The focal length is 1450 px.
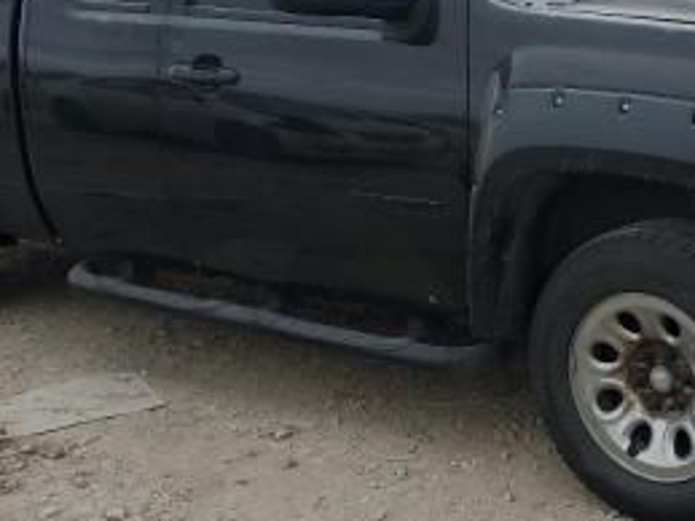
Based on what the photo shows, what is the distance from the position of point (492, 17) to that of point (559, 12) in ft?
0.63

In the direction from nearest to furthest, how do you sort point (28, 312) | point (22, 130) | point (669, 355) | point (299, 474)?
point (669, 355), point (299, 474), point (22, 130), point (28, 312)

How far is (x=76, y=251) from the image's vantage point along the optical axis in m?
5.29

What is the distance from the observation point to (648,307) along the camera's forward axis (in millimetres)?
3606

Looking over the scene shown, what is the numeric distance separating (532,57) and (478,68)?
0.63ft

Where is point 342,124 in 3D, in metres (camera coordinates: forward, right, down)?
(4.16, -0.01, -0.39)

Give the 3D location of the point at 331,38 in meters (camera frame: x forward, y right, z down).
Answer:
(4.20, -0.05, -0.64)

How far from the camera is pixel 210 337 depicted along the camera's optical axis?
5.65 m

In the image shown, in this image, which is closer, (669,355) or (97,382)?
(669,355)

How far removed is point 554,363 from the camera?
3832 millimetres

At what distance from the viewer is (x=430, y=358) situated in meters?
4.12

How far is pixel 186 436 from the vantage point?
15.5 feet

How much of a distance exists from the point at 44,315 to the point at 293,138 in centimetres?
224

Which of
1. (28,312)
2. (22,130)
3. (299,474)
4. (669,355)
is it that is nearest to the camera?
(669,355)

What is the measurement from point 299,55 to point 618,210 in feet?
3.54

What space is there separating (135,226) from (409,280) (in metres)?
1.17

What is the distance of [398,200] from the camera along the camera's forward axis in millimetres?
4107

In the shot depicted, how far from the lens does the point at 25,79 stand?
5.15 m

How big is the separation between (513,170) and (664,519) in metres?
0.97

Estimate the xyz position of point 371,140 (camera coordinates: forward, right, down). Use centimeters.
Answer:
(411, 7, -34)

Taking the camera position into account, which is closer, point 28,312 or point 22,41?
point 22,41

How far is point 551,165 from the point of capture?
3640mm

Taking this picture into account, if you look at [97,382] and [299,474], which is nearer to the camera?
[299,474]
